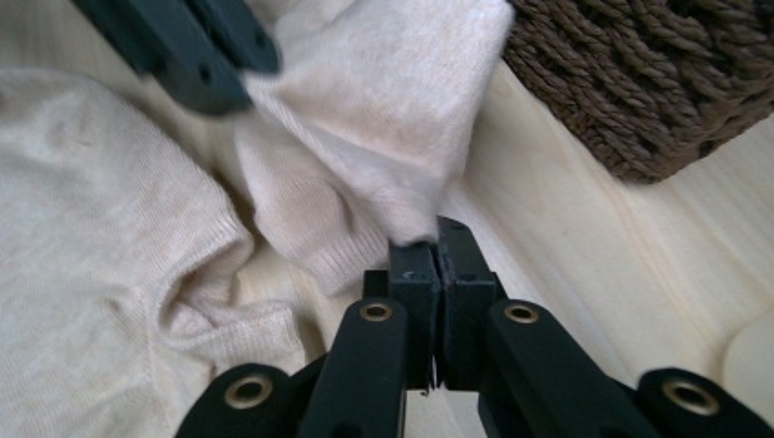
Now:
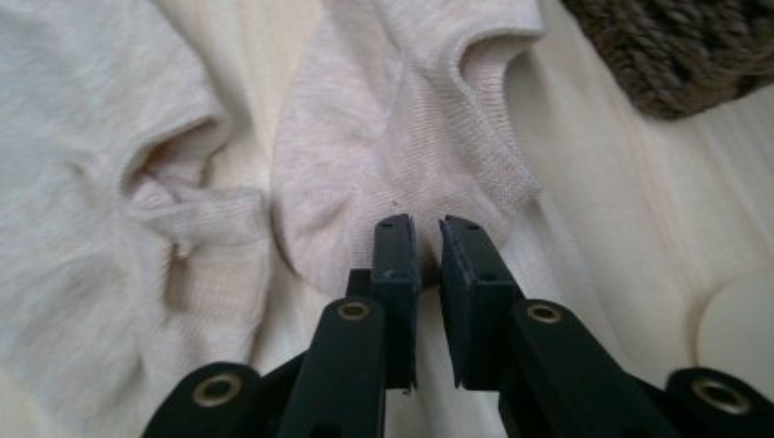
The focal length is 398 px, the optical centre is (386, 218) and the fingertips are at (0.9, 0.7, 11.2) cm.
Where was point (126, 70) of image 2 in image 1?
[155, 205]
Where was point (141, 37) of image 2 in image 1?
[167, 174]
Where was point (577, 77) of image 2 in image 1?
[558, 155]
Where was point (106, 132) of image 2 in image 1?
[139, 264]
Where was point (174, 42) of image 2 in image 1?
[197, 176]
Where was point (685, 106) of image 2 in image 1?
[658, 173]
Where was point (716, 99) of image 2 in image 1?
[684, 162]
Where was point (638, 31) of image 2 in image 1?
[603, 115]
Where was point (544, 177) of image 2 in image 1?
[545, 250]
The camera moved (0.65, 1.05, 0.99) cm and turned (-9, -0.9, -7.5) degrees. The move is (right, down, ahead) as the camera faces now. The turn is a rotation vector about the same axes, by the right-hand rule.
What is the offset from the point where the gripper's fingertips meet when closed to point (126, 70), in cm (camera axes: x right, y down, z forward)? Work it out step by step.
Same point in image 1: (155, 205)
Lens distortion: small
With the camera's turn undone = (155, 205) rotated by (9, 0.9, 7.5) degrees = (166, 112)
Parallax in y = 112 - 70 = 42 px
Pixels from centre = 112 - 218 = -106 px
Depth = (focal length × move down - pixels from centre × move ahead) / parallax = (398 × 1.05 - (-106) × 0.99) / 42 = (417.9 - (-104.94)) / 42 = 522.84 / 42 = 12.4 cm
Right of the camera = (x - centre x) × depth / focal length = (126 - 386) × 12.4 / 398 = -8.1 cm
Down from the camera = (y - centre y) × depth / focal length = (70 - 218) × 12.4 / 398 = -4.6 cm
From the fingertips = (right, down, depth) - fingertips = (-8.1, -4.6, 12.4) - (0.9, 0.7, 11.2) = (-9.0, -5.3, 1.2) cm
If I closed now, would that point be between the fingertips? no
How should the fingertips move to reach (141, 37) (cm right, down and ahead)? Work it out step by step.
Same point in image 1: (167, 174)
Lens distortion: small
With the camera's turn undone = (167, 174) rotated by (9, 0.9, 7.5) degrees = (179, 81)
Parallax in y = 81 - 37 = 44 px
Pixels from centre = 81 - 218 = -137 px
Depth = (focal length × move down - pixels from centre × move ahead) / parallax = (398 × 1.05 - (-137) × 0.99) / 44 = (417.9 - (-135.63)) / 44 = 553.53 / 44 = 12.6 cm
Right of the camera = (x - centre x) × depth / focal length = (141 - 386) × 12.6 / 398 = -7.8 cm
Down from the camera = (y - centre y) × depth / focal length = (37 - 218) × 12.6 / 398 = -5.7 cm
From the fingertips = (right, down, depth) - fingertips = (-7.8, -5.7, 12.6) - (0.9, 0.7, 11.2) = (-8.7, -6.4, 1.4) cm
If I closed now, would that point be between the fingertips? no
